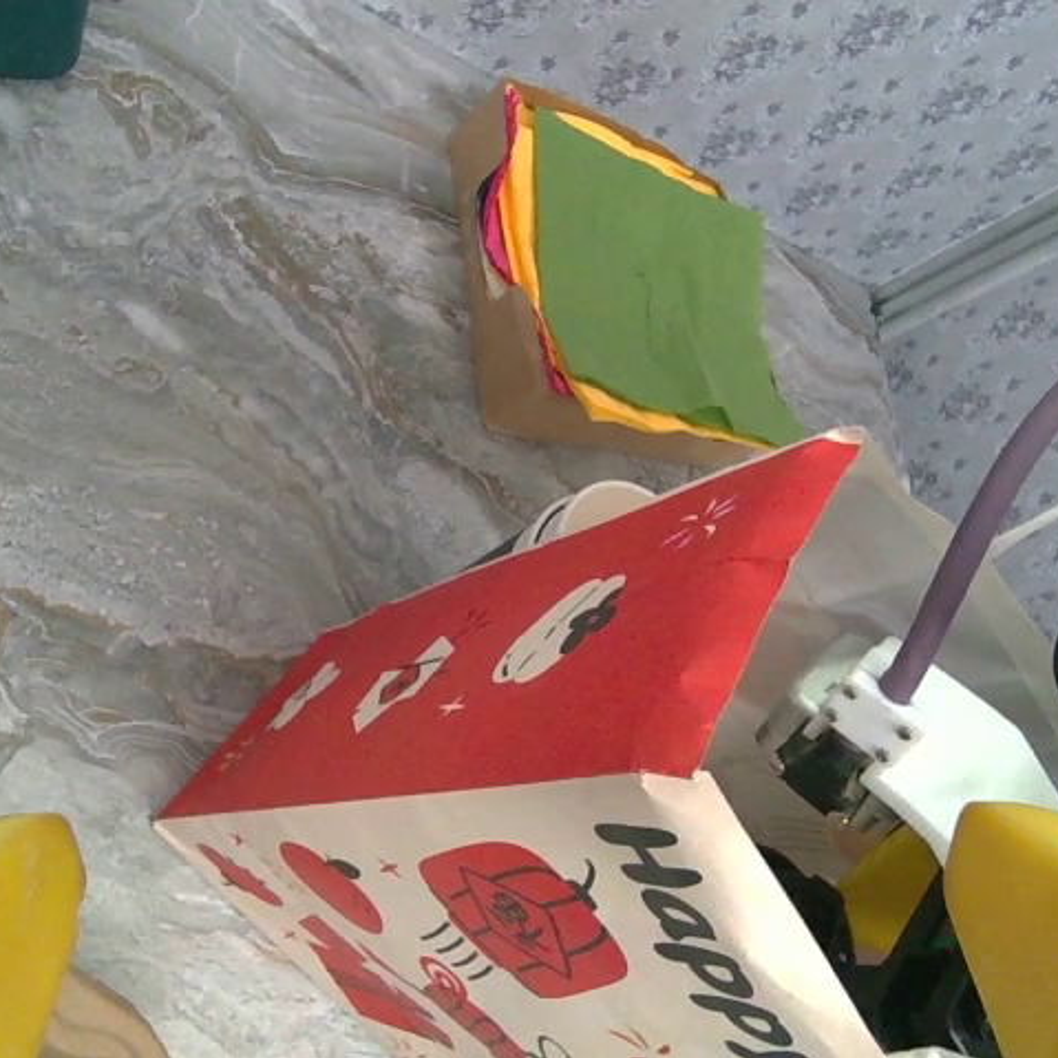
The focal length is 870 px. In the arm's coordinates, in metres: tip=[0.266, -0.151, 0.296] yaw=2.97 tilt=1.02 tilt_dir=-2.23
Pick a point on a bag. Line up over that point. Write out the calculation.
Bag: pixel (469, 816)
Where the gripper would land: (19, 888)
Error right in the picture ≈ 0.046 m
Error up in the picture ≈ 0.012 m
Picture right, in the arm's axes = (cos(yaw), sin(yaw)) = (cos(2.97), sin(2.97)) = (-0.985, 0.171)
Picture up, in the arm's axes = (-sin(yaw), cos(yaw)) = (-0.171, -0.985)
Move = error right × picture right + error up × picture up = 0.046 × (-0.985, 0.171) + 0.012 × (-0.171, -0.985) = (-0.047, -0.004) m
New position = tip + move = (0.266, -0.151) + (-0.047, -0.004) = (0.219, -0.155) m
Length of the move = √((-0.047)² + (-0.004)²) = 0.047 m
Lined up already (within 0.02 m)? 0.047 ≥ 0.02, so no
